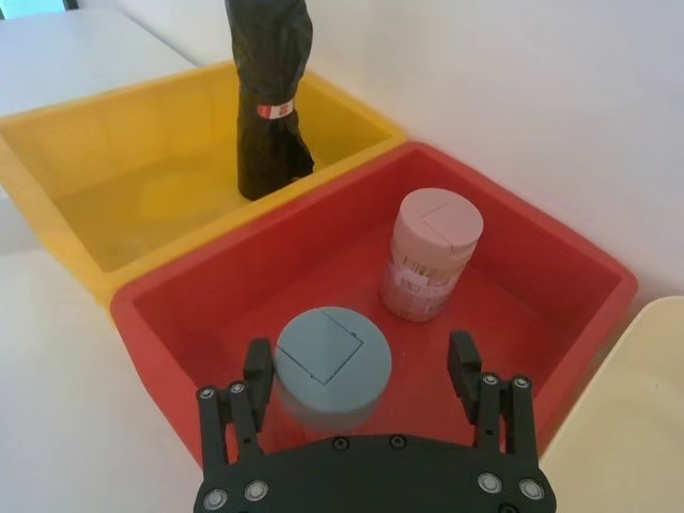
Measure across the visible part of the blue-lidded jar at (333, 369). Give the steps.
True size ≈ 4.6 cm
Opposite edges: (333, 307), (333, 415)
Apparent size = 415 - 307 = 108 px
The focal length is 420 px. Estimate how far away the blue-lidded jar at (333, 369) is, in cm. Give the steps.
Depth = focal length * true size / apparent size = 420 * 4.6 / 108 = 17.9 cm
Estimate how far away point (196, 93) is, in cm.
35.4
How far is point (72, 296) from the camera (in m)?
0.273
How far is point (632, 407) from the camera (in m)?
0.261
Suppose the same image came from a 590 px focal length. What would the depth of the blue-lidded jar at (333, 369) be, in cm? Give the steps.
Depth = focal length * true size / apparent size = 590 * 4.6 / 108 = 25.1 cm
